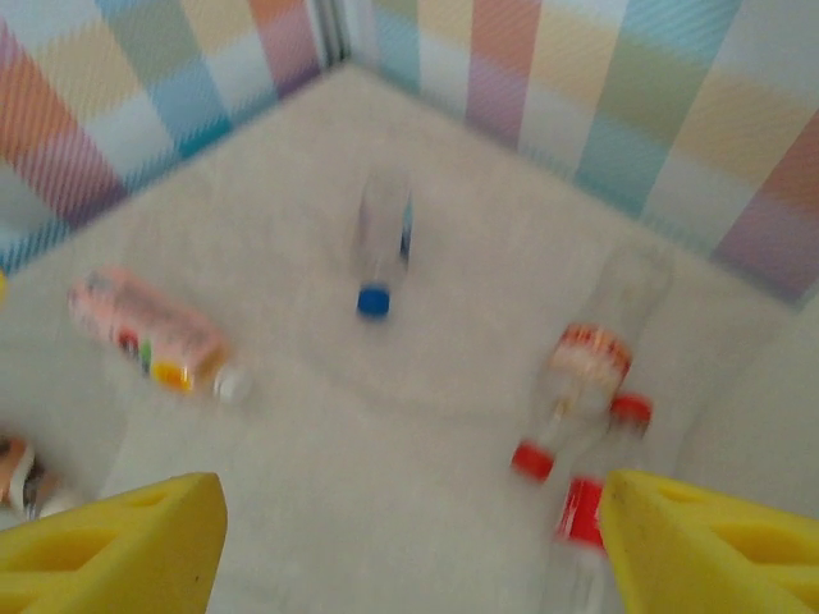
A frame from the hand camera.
Split the photo with one vertical cut so the white bottle cap at (232, 384) and the round cap at (374, 297) land in different parts: is the white bottle cap at (232, 384) in the right or left part?
Left
Suppose the round cap at (374, 297) gets towed away from the white bottle cap at (232, 384). Which side of the round cap at (374, 297) is at the front, left or right?
Right
